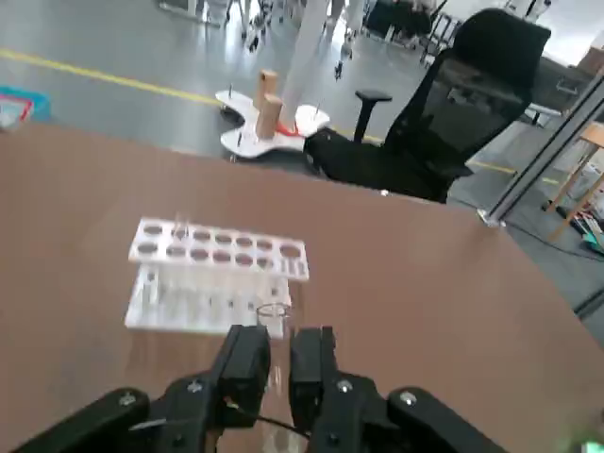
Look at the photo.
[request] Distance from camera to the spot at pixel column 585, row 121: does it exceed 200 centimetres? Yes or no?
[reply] No
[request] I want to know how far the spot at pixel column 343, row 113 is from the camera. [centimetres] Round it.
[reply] 338 centimetres
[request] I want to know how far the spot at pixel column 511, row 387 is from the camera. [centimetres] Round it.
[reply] 57 centimetres
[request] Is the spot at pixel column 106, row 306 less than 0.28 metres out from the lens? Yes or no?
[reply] No
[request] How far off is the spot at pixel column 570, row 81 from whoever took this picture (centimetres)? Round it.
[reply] 230 centimetres
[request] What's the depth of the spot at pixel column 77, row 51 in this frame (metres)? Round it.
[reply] 2.66 metres
